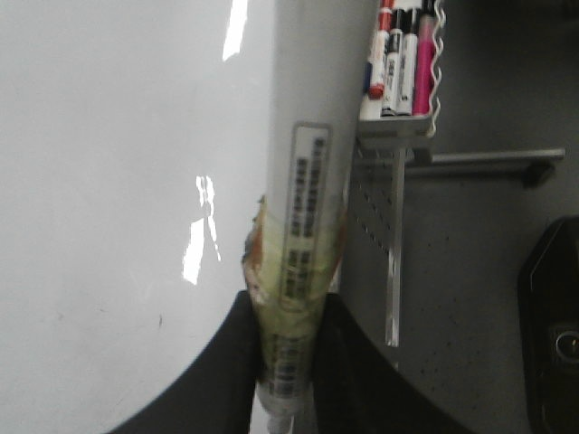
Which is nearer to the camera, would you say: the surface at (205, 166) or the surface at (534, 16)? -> The closer one is the surface at (205, 166).
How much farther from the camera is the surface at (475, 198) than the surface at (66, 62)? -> 97.2 centimeters behind.
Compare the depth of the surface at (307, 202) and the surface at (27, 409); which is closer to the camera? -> Looks like the surface at (307, 202).
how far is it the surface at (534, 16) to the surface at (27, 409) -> Straight line: 152.1 centimeters.
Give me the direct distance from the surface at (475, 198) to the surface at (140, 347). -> About 114.8 centimeters.
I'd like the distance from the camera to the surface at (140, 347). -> About 22.4 centimeters from the camera.
